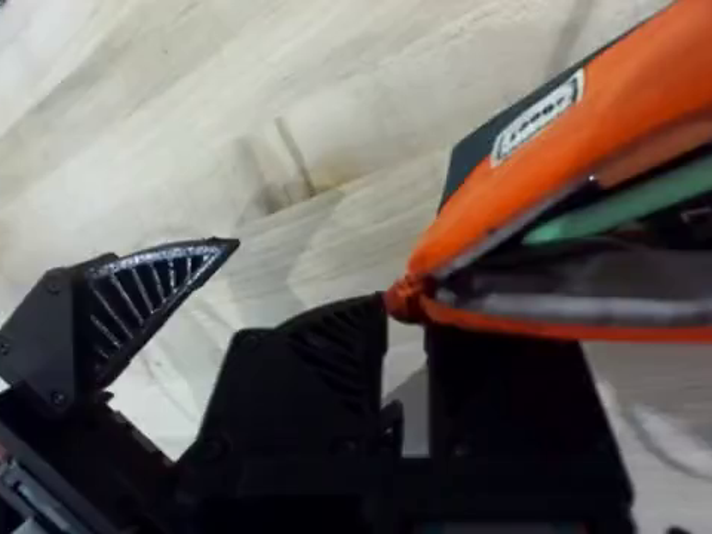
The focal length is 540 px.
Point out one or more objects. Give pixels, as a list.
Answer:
- slim green pen (690, 169)

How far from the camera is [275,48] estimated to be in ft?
0.91

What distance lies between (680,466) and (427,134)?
18.6 cm

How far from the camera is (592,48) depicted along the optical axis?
196 millimetres

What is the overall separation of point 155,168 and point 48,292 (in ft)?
0.54

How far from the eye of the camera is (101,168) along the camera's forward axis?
39.5 cm

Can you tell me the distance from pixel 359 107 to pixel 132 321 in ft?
0.46

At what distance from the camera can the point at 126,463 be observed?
0.24 m

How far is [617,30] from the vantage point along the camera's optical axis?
0.622ft

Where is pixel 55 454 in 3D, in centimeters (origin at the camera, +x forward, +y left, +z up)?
(22.1, 11.6, -7.3)

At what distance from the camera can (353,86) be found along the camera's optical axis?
260 millimetres

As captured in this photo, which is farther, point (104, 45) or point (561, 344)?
point (104, 45)

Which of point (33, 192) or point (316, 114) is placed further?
point (33, 192)

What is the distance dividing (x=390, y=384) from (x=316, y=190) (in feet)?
0.38

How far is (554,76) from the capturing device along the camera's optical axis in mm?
207

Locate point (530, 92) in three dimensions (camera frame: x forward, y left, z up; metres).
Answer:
(0.208, -0.069, 0.069)

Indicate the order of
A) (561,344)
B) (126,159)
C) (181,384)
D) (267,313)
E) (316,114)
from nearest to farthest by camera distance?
(561,344) < (316,114) < (267,313) < (126,159) < (181,384)

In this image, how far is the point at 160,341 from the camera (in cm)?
42.4
